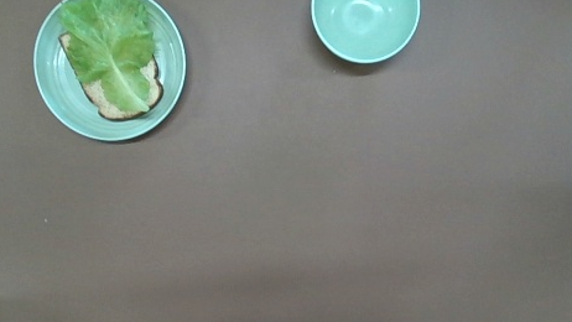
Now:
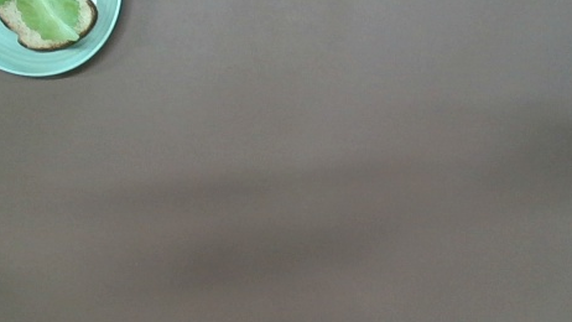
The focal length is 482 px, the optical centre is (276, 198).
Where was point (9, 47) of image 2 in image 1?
[90, 117]
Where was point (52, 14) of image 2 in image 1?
[129, 90]
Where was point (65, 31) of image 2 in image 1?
[138, 104]
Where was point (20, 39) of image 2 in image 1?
[100, 111]
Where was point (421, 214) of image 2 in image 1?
[441, 268]
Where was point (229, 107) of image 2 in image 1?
[269, 169]
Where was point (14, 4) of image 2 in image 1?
[98, 83]
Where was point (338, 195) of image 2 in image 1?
[364, 248]
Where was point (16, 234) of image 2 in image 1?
[78, 277]
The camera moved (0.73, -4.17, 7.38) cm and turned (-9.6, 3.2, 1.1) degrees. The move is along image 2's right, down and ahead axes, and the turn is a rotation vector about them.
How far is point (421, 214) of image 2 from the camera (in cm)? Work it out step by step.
Match in image 1: (441, 268)
Lens distortion: small
With the camera's turn undone = (441, 268) rotated by (9.6, -3.2, -1.1) degrees = (411, 183)
Shift in y = 183 − 214 = -31 px
Pixels from centre = 183 − 198 = -15 px
Depth = (focal length × move down − pixels from centre × move ahead) ÷ shift = (482 × (-4.17) − (-15) × 7.38) ÷ (-31) = (-2009.94 − (-110.7)) ÷ (-31) = -1899.24 ÷ (-31) = 61.3 cm
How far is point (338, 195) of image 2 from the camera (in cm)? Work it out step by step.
Match in image 1: (364, 248)
Lens distortion: small
With the camera's turn undone = (364, 248) rotated by (9.6, -3.2, -1.1) degrees = (336, 165)
Shift in y = 165 − 195 = -30 px
Pixels from centre = 165 − 198 = -33 px
Depth = (focal length × move down − pixels from centre × move ahead) ÷ shift = (482 × (-4.17) − (-33) × 7.38) ÷ (-30) = (-2009.94 − (-243.54)) ÷ (-30) = -1766.4 ÷ (-30) = 58.9 cm
